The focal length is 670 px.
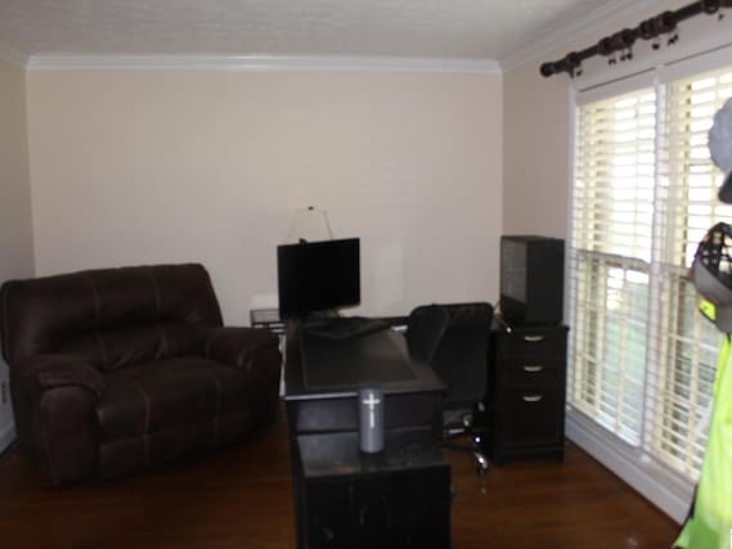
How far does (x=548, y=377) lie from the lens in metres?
3.68

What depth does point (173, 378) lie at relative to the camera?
3673mm

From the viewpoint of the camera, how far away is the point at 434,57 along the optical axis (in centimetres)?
452

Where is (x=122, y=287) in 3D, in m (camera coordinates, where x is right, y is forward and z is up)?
(-1.50, 4.14, -0.08)

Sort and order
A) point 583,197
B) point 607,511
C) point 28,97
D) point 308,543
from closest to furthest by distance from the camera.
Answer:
point 308,543
point 607,511
point 583,197
point 28,97

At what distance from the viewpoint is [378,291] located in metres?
4.80

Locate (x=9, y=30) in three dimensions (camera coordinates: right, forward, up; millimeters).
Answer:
(-1946, 3681, 1335)

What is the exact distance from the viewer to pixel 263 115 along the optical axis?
14.9ft

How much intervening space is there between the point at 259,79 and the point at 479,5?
176 centimetres

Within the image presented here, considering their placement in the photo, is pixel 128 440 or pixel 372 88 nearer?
pixel 128 440

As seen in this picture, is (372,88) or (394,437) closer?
(394,437)

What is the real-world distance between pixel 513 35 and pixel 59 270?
328 centimetres

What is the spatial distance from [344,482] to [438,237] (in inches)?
109

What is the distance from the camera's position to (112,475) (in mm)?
3474

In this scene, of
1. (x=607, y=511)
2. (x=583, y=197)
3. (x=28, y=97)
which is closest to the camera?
(x=607, y=511)

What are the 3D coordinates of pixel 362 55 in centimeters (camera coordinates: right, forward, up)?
(-3, 447, 145)

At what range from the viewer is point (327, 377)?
261cm

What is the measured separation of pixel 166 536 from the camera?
9.73 ft

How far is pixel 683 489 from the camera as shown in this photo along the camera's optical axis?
2.92 m

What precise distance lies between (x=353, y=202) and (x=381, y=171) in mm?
294

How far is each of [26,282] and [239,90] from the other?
1.81 meters

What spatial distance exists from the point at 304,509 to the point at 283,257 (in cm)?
154

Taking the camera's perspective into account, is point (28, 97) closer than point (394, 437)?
No
